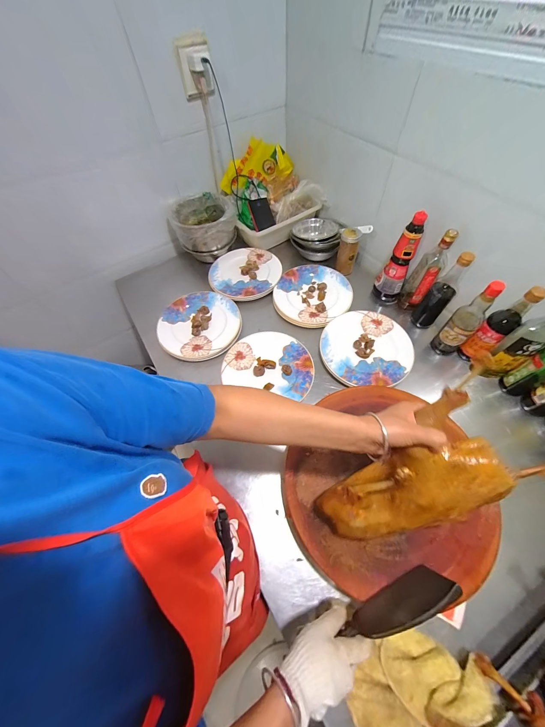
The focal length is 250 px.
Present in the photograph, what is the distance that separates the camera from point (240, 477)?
601mm

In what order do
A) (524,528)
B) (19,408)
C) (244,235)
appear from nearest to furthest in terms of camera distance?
(19,408) < (524,528) < (244,235)

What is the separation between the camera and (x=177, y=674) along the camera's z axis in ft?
0.576

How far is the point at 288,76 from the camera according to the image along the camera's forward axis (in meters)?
0.819

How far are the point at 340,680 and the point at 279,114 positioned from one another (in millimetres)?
1454

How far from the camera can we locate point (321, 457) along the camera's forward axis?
1.789ft

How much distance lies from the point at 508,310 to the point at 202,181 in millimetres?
1137

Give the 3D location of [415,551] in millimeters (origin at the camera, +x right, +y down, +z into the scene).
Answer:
(262, 344, 463)

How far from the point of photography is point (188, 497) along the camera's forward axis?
9.88 inches

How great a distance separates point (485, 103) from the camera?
1.615 feet

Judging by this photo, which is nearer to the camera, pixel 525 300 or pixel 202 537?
pixel 202 537

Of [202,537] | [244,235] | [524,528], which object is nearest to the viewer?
[202,537]

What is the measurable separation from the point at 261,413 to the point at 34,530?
229mm

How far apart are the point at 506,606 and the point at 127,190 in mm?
1430

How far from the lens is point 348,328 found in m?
0.763

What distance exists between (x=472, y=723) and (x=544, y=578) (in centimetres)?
29.4

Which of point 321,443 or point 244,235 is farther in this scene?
point 244,235

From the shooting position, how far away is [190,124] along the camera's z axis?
2.680 feet

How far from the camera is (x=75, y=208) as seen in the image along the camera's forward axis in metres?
0.814

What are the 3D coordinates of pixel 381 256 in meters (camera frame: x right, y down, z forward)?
(0.394, -0.389, 0.918)

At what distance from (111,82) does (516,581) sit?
4.113ft

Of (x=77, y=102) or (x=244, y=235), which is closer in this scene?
(x=77, y=102)

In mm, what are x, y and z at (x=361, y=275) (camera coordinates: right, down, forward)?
(352, -349, 1002)
